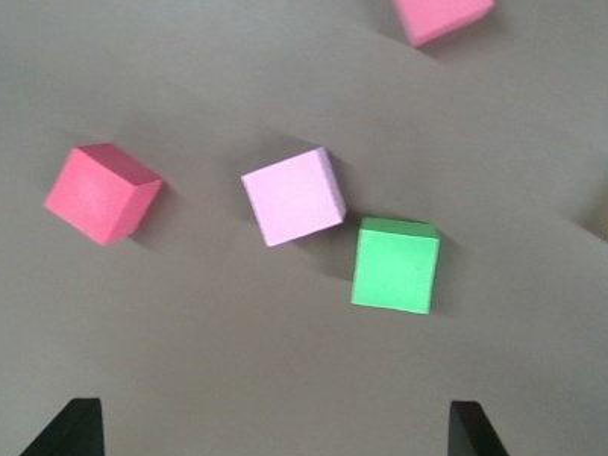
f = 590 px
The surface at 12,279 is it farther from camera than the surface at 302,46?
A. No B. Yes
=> B. Yes
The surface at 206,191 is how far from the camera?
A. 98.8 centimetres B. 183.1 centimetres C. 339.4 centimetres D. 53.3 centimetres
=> D. 53.3 centimetres
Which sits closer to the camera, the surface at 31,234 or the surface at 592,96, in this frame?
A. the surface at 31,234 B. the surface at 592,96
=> B. the surface at 592,96
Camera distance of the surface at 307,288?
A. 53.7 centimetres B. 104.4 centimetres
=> A. 53.7 centimetres
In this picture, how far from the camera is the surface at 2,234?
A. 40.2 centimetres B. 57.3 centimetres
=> B. 57.3 centimetres
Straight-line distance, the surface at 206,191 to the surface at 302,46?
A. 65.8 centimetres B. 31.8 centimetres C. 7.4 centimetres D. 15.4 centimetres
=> D. 15.4 centimetres
